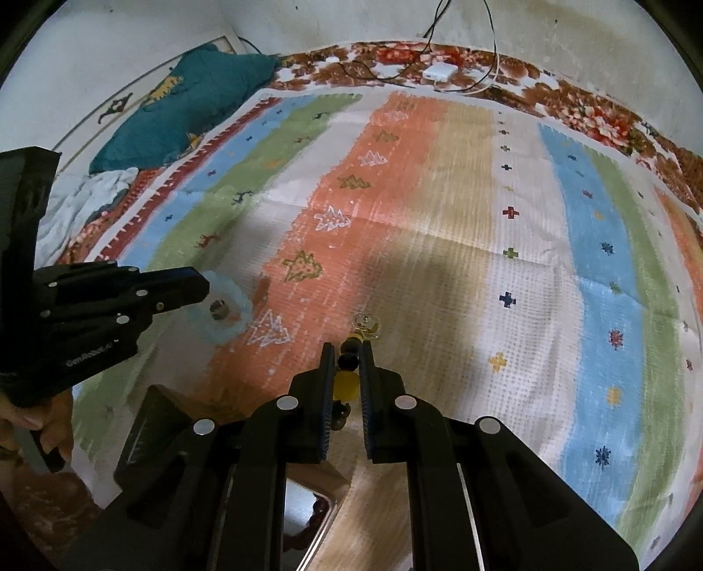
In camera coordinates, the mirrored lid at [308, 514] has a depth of 0.138 meters.
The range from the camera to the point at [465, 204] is 0.277 meters.
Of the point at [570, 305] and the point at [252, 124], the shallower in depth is the point at [570, 305].
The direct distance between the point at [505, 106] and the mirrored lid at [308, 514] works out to 0.724 meters.
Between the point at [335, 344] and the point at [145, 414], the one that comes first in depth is the point at [145, 414].
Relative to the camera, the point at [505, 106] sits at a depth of 0.418 meters.
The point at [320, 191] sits 0.313 meters from the camera.
